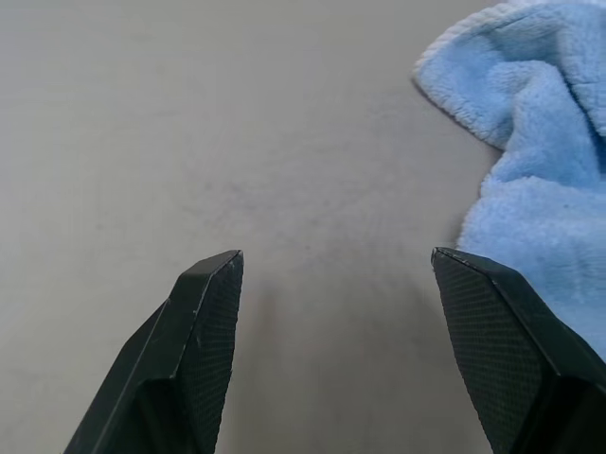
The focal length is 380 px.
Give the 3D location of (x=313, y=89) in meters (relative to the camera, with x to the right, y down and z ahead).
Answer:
(0.006, -0.068, 0.183)

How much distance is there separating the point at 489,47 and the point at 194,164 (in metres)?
0.138

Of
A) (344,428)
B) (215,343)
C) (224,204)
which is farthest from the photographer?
(224,204)

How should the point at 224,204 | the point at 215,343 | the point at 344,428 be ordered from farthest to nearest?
the point at 224,204 → the point at 344,428 → the point at 215,343

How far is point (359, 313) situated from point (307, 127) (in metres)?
0.089

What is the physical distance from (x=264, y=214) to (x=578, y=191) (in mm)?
120

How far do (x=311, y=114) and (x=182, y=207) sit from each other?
74mm

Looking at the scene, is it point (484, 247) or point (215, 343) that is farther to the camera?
point (484, 247)

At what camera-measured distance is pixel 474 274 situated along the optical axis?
0.260ft

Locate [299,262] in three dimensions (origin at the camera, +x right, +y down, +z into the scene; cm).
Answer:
(-0.1, 1.3, 14.0)

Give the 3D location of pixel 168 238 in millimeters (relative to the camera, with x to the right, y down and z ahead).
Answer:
(-52, 4, 143)

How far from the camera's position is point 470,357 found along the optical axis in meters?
0.081

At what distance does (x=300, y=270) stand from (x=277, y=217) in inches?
0.96

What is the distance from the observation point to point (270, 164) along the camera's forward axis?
0.530ft

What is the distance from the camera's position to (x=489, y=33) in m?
0.158

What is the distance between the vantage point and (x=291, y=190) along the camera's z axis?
0.510ft

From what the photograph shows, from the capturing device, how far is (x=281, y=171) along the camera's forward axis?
16.0 centimetres

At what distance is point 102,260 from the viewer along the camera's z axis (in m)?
0.138

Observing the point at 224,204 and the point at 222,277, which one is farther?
the point at 224,204

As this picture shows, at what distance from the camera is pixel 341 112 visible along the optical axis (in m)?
0.177

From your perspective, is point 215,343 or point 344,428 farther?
point 344,428

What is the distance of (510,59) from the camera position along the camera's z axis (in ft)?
0.528

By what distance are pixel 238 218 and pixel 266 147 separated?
0.123ft
